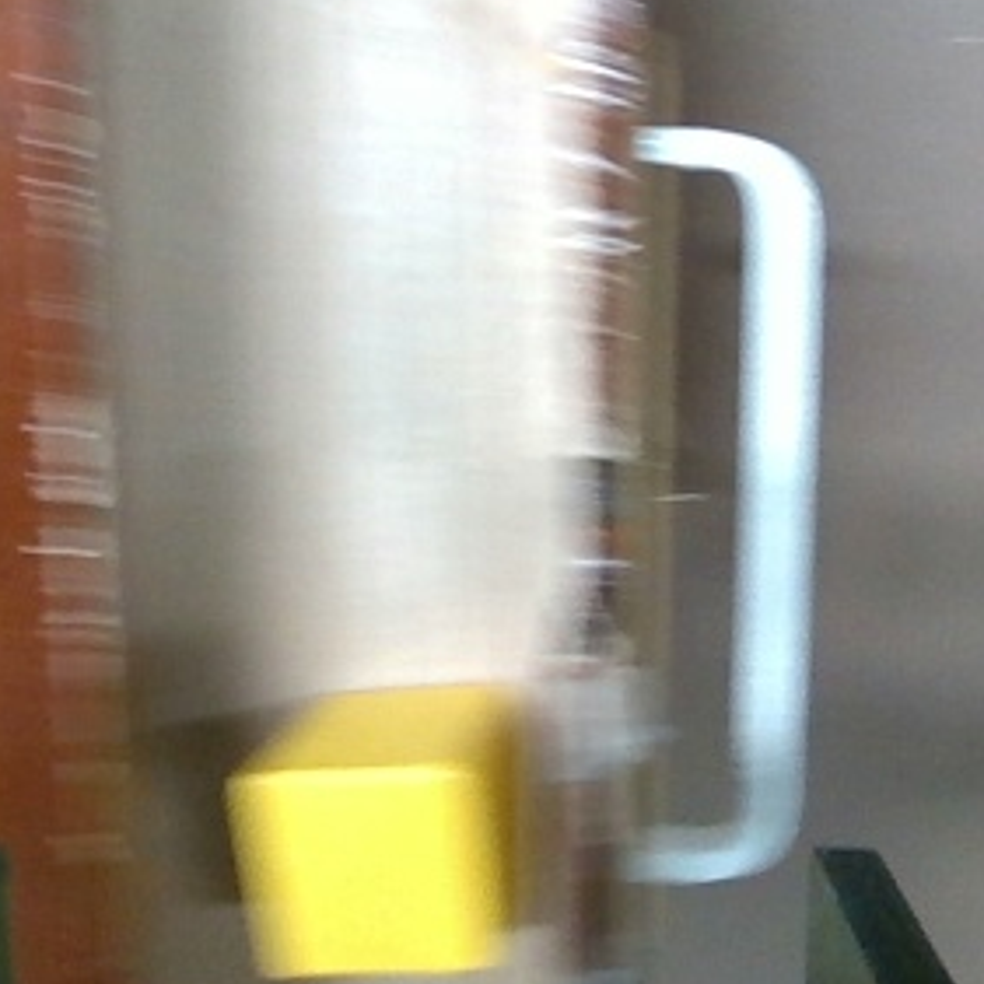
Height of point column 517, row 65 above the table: 138 mm
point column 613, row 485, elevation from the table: 178 mm
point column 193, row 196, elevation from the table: 161 mm
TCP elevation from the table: 286 mm
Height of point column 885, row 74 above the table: 0 mm
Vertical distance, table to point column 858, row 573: 0 mm
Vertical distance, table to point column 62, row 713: 208 mm
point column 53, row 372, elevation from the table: 208 mm
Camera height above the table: 431 mm
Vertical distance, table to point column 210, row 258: 158 mm
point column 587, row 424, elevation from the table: 183 mm
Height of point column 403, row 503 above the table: 141 mm
